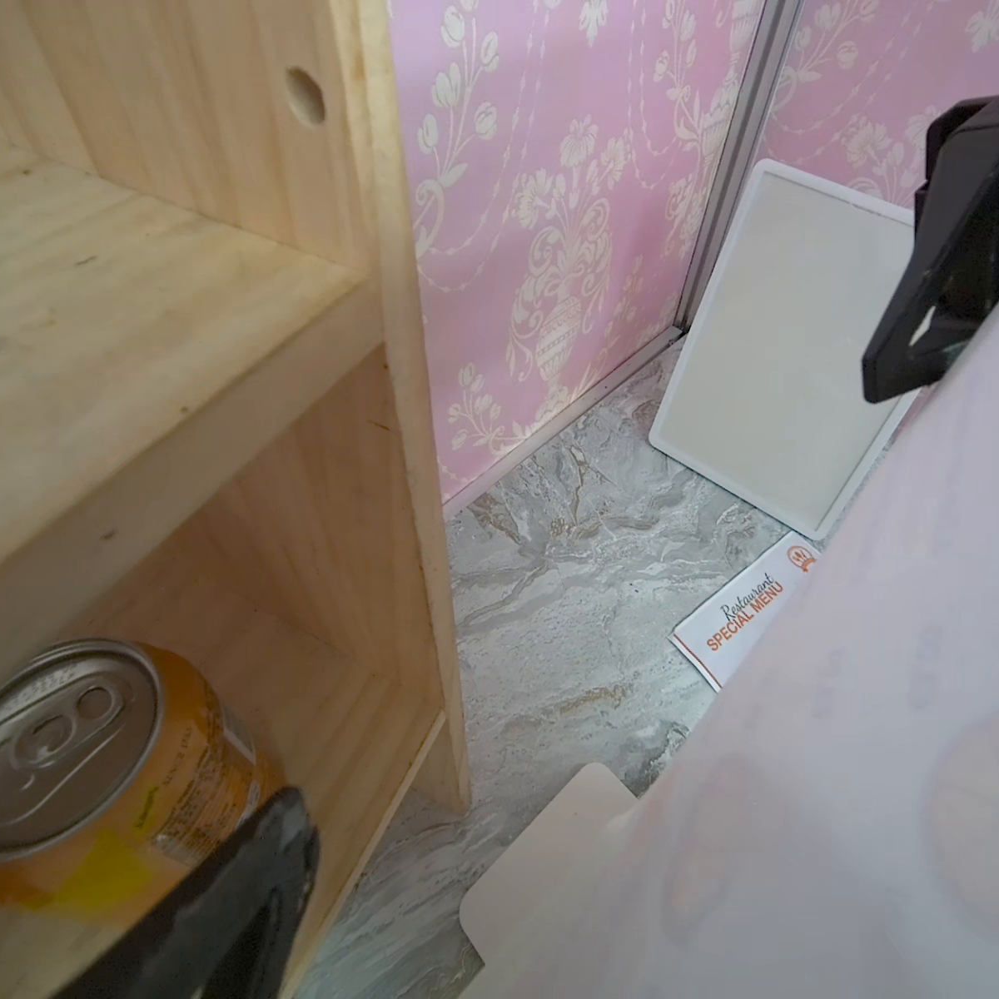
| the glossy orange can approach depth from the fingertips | 3.5 centimeters |
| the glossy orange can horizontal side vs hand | left |
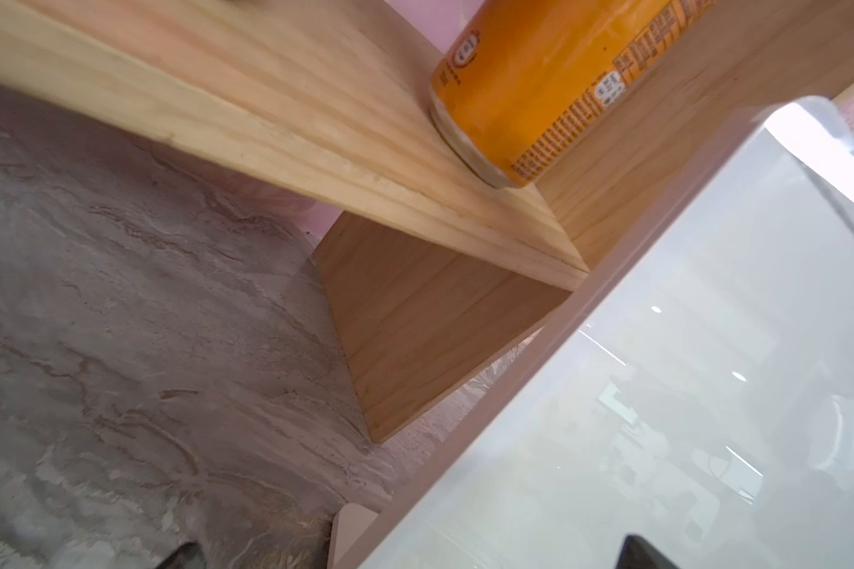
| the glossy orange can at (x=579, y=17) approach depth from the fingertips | 11.0 centimeters |
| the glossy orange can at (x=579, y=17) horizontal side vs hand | right |
